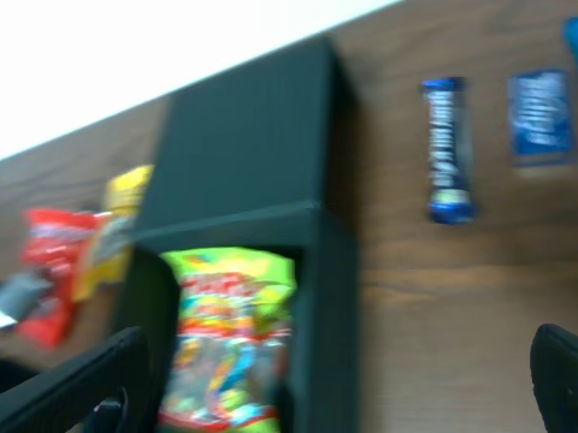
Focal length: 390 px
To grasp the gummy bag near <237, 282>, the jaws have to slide left.
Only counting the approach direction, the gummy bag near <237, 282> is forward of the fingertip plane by 22 cm.
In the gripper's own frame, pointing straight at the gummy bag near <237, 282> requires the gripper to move down.
